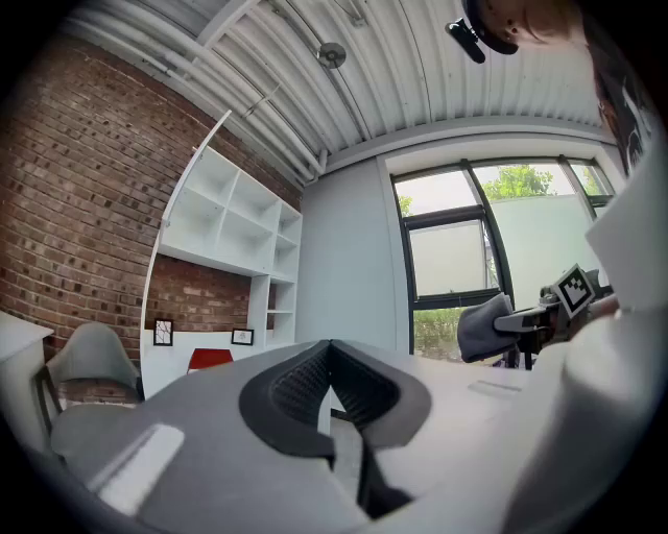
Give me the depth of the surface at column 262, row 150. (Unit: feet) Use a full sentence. In this image, the depth of the surface at column 262, row 150 is roughly 4.6 feet.
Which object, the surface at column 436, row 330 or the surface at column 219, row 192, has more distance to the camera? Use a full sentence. Measured from the camera, the farther of the surface at column 436, row 330 and the surface at column 219, row 192 is the surface at column 436, row 330.
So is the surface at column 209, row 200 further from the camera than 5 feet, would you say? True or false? false
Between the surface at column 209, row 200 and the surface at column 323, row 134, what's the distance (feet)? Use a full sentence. The distance of the surface at column 209, row 200 from the surface at column 323, row 134 is about 5.2 feet.
